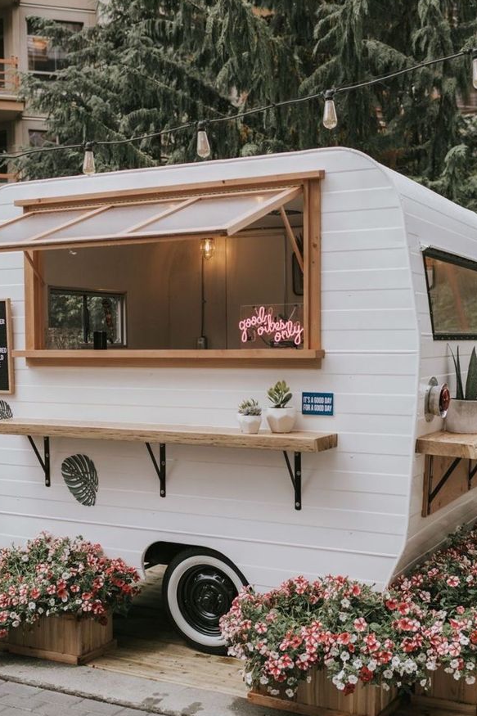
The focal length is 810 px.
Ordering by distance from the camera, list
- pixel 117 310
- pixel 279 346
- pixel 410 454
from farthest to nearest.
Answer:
pixel 117 310 > pixel 279 346 > pixel 410 454

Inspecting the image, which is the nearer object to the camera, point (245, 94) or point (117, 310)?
point (117, 310)

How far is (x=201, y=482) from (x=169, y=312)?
4.33 m

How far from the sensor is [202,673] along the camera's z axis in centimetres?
525

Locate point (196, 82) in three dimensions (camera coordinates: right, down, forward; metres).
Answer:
(-0.64, -4.22, 12.37)

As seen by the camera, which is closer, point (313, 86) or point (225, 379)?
point (225, 379)

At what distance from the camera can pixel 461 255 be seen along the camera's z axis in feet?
19.2

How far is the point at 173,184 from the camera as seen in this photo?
18.6ft

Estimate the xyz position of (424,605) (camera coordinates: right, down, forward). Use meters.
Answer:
(1.09, 1.45, 4.70)

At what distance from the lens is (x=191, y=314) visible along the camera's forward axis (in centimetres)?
955

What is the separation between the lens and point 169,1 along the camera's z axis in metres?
12.1

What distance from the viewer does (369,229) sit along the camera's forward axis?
4903 mm

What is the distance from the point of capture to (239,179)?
17.6 feet

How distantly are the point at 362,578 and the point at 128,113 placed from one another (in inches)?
405

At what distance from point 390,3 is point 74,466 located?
8472 millimetres

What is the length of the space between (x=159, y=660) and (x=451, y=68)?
8665 mm

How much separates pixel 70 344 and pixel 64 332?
129 mm

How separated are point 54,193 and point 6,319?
1.04 metres

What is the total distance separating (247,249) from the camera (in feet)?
29.3

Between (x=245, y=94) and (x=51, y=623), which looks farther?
(x=245, y=94)

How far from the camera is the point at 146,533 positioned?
573cm

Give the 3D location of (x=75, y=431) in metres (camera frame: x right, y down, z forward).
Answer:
(-1.14, 0.52, 5.65)

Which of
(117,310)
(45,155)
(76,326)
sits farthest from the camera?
(45,155)
